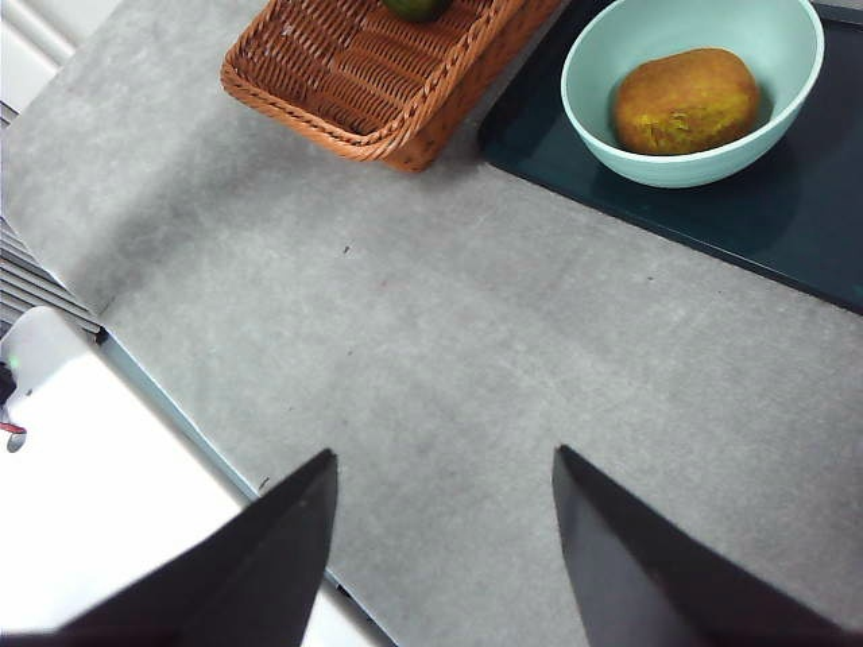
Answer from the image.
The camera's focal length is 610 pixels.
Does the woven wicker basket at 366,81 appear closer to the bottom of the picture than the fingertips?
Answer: No
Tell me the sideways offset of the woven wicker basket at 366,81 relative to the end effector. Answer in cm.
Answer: 5.7 cm left
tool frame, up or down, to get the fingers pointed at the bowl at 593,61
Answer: Up
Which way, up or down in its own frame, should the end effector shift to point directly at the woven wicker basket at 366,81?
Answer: Up
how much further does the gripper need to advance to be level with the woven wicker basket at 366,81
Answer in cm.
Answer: 38.5 cm
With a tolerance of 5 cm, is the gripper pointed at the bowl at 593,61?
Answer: No
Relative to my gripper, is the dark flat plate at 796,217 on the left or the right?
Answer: Right
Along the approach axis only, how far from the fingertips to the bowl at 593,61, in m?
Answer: 0.259 m
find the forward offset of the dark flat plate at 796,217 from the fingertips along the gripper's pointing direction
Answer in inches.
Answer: 7.8 in
